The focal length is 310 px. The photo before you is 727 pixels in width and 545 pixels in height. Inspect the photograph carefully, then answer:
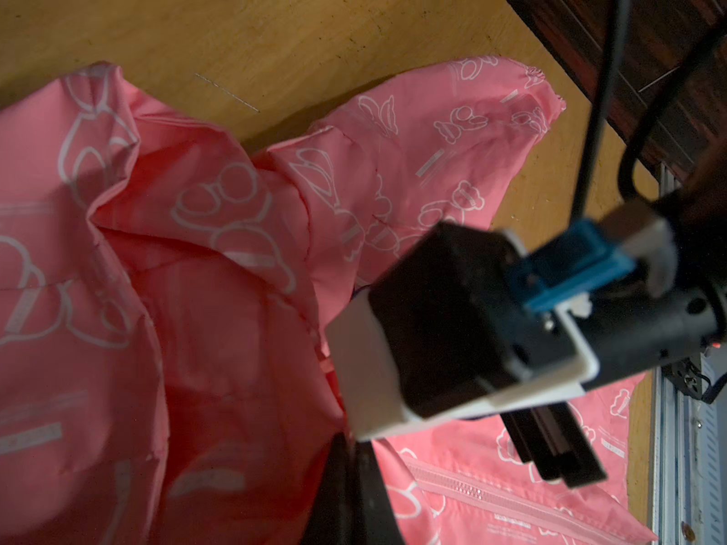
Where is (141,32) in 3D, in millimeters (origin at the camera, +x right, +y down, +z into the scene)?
(-163, -164, 208)

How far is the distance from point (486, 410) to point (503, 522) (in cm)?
25.8

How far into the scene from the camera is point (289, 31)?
279 mm

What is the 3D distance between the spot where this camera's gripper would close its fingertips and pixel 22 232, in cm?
15.8

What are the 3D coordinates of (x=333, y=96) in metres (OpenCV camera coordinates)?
(-0.029, -0.155, 0.285)

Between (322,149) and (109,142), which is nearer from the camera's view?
(109,142)

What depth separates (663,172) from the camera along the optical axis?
0.61 metres

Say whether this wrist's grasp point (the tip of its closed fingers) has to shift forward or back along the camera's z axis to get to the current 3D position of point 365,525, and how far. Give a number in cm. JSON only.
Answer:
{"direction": "back", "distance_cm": 3.2}

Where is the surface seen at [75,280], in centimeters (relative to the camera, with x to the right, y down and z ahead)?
(-13.0, 0.3, 12.7)

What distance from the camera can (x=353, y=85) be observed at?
0.30 meters

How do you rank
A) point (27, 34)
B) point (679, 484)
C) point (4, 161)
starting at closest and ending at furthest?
point (4, 161) < point (27, 34) < point (679, 484)

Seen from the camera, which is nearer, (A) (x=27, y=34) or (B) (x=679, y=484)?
(A) (x=27, y=34)

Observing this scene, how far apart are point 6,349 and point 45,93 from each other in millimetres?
106

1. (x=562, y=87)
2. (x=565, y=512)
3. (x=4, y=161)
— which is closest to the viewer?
(x=4, y=161)

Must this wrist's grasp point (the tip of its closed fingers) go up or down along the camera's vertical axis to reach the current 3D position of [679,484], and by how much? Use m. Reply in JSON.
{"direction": "down", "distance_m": 0.186}

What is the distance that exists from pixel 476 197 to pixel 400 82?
0.12 m

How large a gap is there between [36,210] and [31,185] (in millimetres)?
10

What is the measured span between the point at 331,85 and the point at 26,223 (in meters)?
0.25

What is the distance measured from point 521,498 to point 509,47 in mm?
555

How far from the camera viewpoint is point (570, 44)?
0.55 m

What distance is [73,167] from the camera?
13.0 cm

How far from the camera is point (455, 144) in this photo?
30.2cm

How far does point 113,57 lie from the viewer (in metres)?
0.19

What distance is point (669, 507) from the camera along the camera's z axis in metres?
0.37

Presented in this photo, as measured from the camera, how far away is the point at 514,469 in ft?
0.88

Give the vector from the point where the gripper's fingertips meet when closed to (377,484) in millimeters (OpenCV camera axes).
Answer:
(11, -3, -21)
